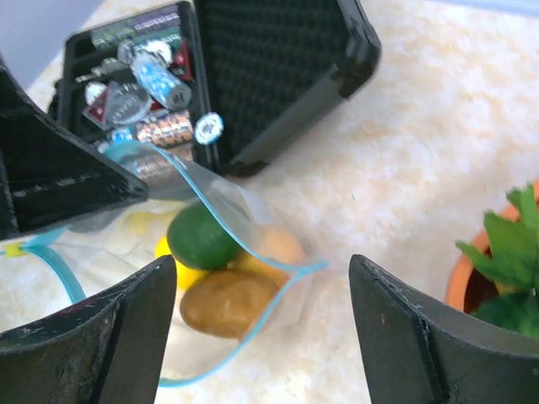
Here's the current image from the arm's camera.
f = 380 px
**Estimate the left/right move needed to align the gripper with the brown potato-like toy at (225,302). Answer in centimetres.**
3.3 centimetres left

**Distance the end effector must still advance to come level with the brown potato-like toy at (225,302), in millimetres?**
55 millimetres

